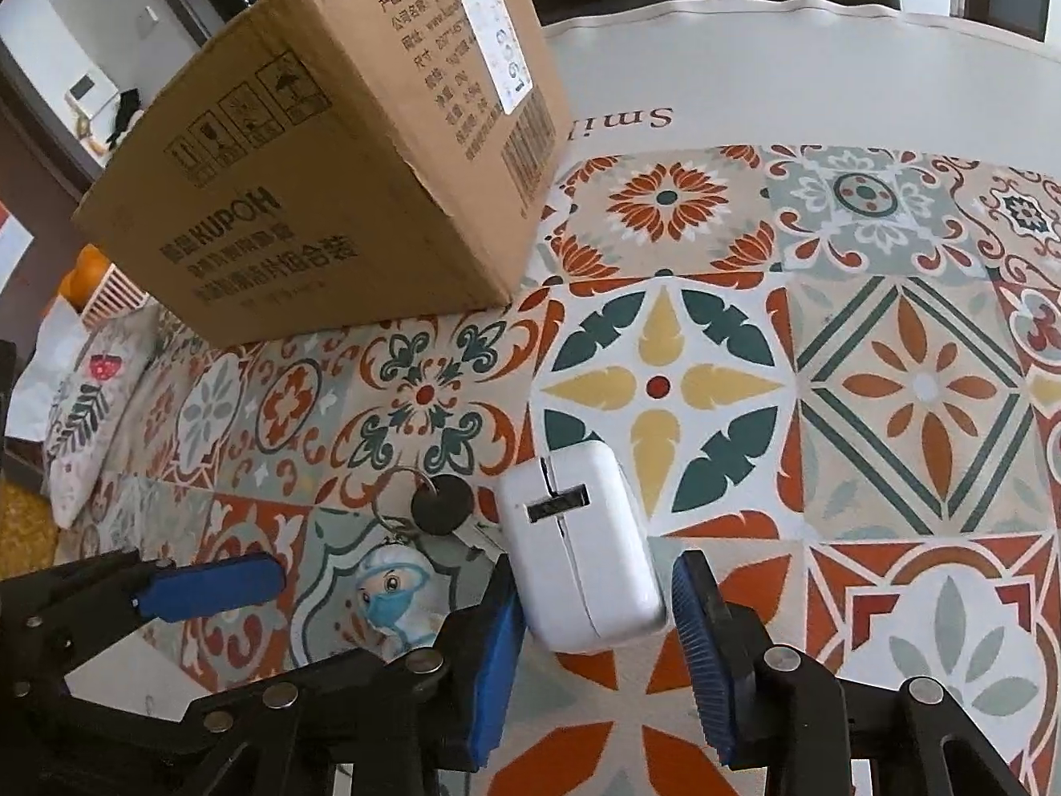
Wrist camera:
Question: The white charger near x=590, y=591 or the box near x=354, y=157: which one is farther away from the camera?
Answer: The box, it's more distant.

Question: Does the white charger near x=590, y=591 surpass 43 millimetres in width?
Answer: no

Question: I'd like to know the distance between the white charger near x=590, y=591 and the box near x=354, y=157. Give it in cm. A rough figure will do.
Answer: Around 14 centimetres, point to point.

